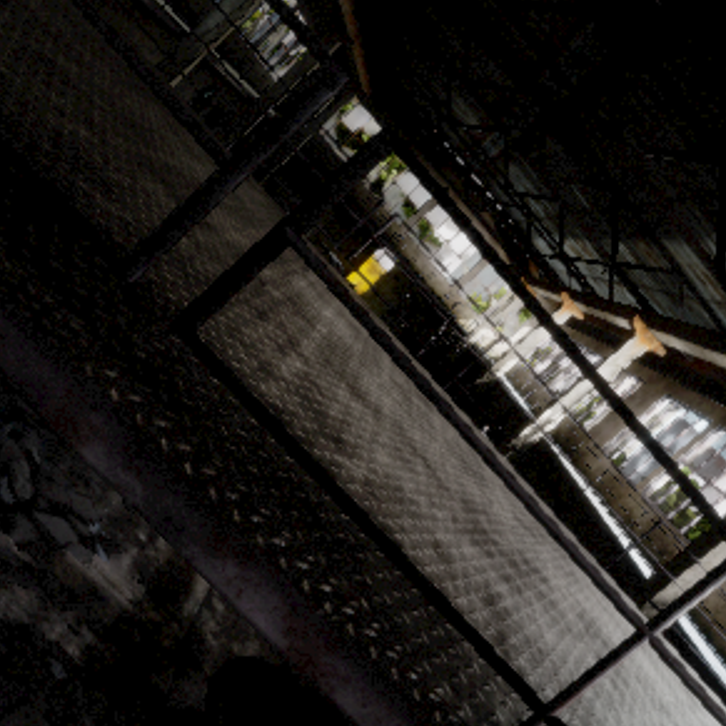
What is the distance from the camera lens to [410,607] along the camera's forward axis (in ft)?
6.11

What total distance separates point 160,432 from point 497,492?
3.40m

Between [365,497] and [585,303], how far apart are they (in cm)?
2539

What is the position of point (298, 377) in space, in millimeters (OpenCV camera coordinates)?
(-203, 57, 2645)

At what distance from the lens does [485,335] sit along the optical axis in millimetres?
42185

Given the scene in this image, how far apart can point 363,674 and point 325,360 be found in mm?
1686

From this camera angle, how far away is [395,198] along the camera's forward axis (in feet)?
211

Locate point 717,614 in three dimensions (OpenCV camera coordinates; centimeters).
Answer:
(642, 458, 1381)

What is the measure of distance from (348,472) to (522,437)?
18.4m

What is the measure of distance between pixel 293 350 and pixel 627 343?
1814 cm

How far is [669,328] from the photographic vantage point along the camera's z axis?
59.7 ft

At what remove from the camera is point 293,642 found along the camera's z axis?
173 cm

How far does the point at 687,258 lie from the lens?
1908cm

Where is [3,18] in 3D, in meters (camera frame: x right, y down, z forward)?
(-1.26, -1.22, 3.00)

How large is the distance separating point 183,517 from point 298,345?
1.40 m

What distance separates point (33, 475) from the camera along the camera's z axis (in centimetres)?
867

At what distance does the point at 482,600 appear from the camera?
8.14 ft

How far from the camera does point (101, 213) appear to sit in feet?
7.16
